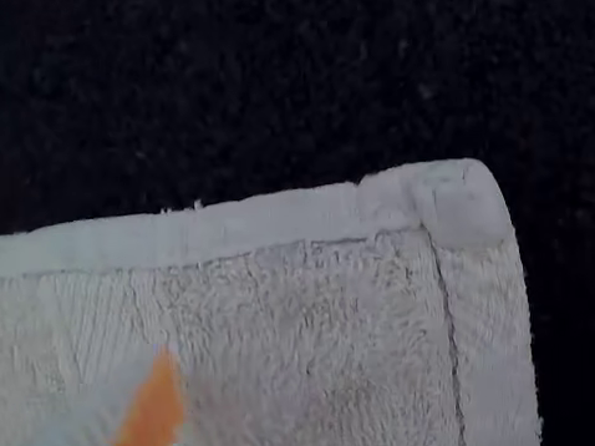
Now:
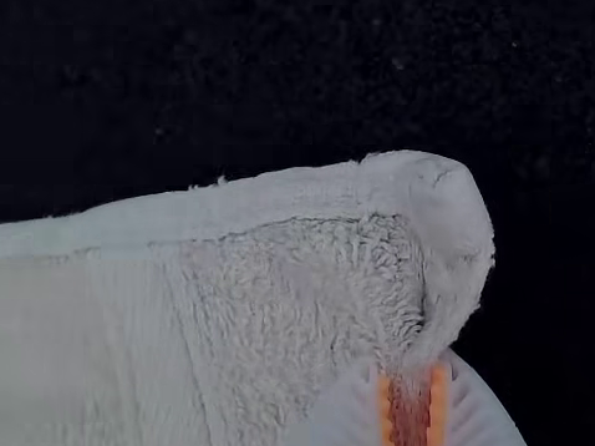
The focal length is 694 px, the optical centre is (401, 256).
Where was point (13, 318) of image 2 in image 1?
out of view
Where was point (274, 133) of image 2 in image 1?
[277, 165]
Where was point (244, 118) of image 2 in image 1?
[243, 145]
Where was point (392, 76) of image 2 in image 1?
[419, 106]
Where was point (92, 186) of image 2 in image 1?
[61, 214]
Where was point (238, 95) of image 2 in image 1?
[237, 117]
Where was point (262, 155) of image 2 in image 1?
[262, 188]
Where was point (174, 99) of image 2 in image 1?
[162, 118]
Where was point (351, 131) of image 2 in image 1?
[368, 166]
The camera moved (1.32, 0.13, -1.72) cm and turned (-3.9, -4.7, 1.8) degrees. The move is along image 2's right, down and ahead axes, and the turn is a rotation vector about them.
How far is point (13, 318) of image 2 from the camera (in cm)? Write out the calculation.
In image 1: out of view, so can't triangulate
Depth ≈ 14.2 cm
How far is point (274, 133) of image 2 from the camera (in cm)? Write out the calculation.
In image 1: (277, 165)
Lens distortion: small
Without the rotation = (277, 165) rotated by (3.9, 4.7, -1.8) degrees = (330, 121)
Parallax in x = 330 − 274 = 56 px
Pixels from centre = 330 − 401 = -71 px
Depth = (focal length × move right − pixels from centre × move ahead) ÷ parallax = (694 × 1.32 − (-71) × (-1.72)) ÷ 56 = (916.08 − 122.12) ÷ 56 = 793.96 ÷ 56 = 14.2 cm
